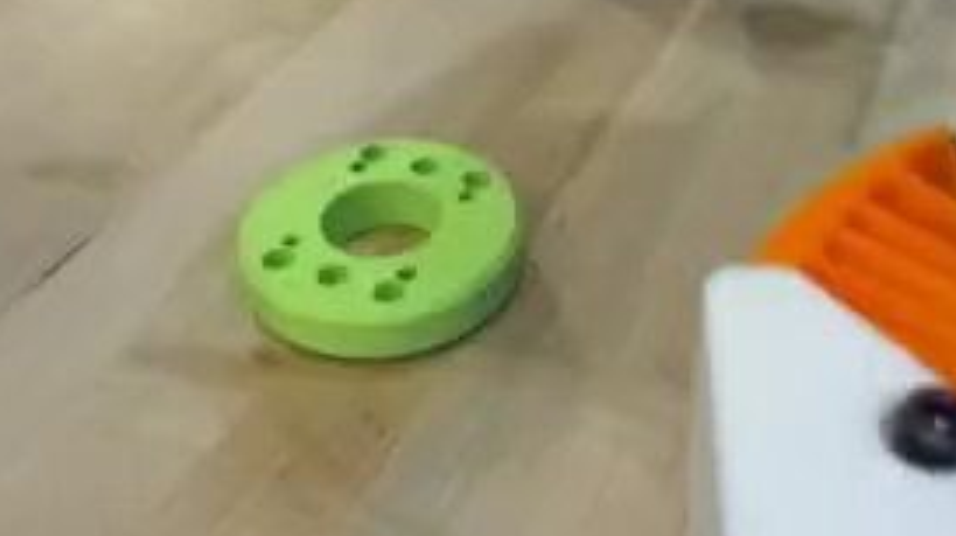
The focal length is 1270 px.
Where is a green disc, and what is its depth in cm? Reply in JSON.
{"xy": [379, 239], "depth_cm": 41.9}
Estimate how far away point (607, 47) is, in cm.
52.5
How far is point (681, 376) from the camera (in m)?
0.378
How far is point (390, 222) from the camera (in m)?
0.421
